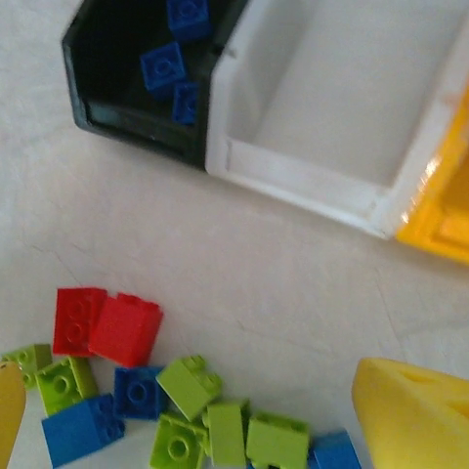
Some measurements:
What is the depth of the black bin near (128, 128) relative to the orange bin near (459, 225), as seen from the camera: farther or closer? Farther.
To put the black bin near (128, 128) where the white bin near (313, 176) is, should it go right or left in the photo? Right.
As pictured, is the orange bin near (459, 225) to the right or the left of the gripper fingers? Right.
